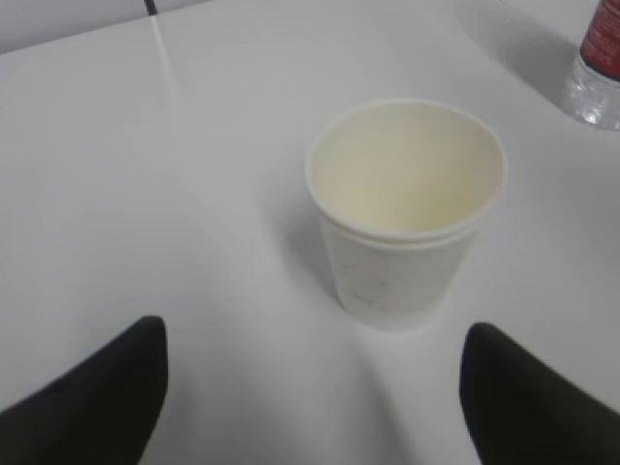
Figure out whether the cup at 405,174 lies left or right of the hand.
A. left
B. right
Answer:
B
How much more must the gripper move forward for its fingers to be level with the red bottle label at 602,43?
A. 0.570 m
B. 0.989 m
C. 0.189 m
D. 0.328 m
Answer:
C
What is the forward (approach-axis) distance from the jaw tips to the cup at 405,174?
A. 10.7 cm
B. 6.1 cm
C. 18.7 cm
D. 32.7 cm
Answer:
A
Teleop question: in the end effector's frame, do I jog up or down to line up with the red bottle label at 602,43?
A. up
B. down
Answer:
A
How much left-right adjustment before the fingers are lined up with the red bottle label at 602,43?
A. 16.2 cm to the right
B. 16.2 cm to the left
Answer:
A
